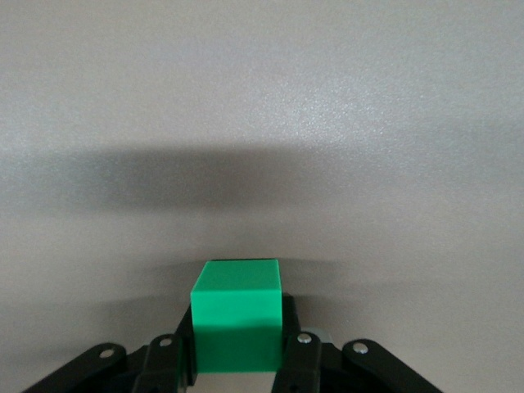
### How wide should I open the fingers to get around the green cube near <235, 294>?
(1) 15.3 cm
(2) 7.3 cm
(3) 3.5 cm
3

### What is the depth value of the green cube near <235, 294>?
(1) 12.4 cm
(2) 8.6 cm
1

